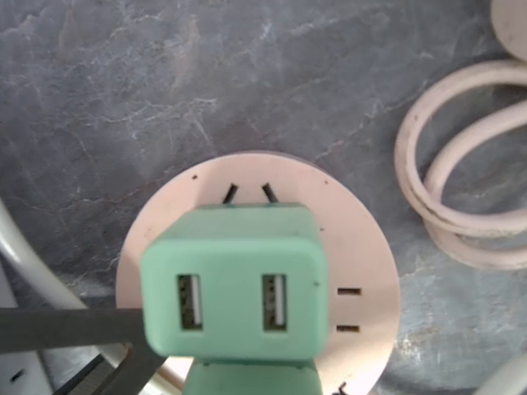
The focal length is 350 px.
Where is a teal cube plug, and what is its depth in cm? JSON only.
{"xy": [234, 270], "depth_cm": 7.9}
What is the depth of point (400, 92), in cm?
13.2
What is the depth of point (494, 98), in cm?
13.0
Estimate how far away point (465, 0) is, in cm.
12.5
